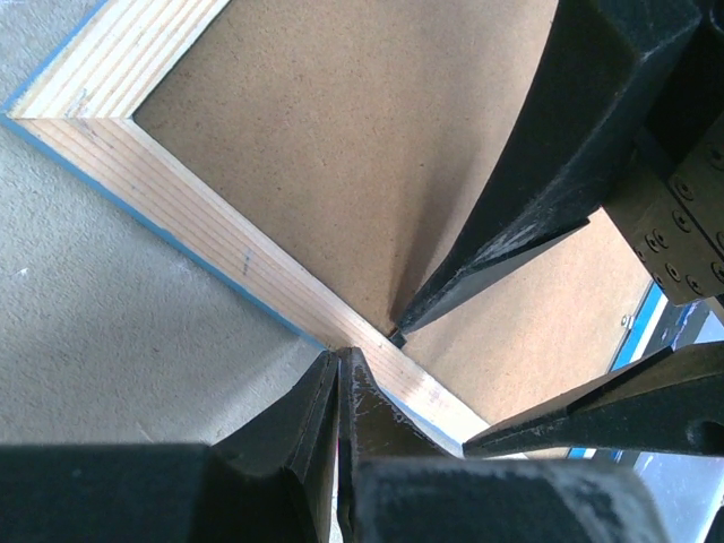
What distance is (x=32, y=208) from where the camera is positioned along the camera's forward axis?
107 millimetres

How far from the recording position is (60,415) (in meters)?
0.119

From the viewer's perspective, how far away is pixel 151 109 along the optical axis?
11.1cm

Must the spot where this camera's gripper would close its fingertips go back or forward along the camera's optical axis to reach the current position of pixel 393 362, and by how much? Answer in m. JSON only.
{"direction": "forward", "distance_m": 0.025}

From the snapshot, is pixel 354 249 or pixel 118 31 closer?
pixel 118 31

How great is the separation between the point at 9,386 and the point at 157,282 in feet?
0.130

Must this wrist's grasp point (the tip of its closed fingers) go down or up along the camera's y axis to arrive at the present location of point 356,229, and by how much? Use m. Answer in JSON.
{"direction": "up", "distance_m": 0.040}

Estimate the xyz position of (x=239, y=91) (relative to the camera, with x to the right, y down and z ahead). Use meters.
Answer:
(-0.031, -0.045, 0.122)

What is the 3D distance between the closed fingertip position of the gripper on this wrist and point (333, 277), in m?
0.025

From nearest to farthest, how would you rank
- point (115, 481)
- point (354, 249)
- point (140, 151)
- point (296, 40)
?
point (115, 481) → point (140, 151) → point (296, 40) → point (354, 249)

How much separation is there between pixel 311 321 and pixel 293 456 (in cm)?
7.7

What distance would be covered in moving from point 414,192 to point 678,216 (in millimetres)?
80

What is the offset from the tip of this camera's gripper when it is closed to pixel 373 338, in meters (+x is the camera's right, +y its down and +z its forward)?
(0.010, -0.004, 0.016)

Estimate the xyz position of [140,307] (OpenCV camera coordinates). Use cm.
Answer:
(-5.7, 0.9, 12.6)

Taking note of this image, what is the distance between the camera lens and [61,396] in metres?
0.119

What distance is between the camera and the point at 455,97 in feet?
0.557

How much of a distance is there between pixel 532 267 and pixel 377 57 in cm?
12.7

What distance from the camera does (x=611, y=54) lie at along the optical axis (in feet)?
0.258

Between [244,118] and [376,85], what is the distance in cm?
4.5

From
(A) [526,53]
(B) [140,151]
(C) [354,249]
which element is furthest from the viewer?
(A) [526,53]

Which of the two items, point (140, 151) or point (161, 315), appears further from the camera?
point (161, 315)

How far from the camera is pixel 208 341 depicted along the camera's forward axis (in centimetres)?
14.0

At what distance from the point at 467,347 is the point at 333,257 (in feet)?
0.286

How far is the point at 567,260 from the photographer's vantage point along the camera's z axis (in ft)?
0.807

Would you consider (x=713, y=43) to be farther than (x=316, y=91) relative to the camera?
No

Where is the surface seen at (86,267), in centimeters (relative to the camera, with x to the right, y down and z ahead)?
(-6.6, -0.1, 11.6)

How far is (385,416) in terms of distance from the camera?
0.091 m
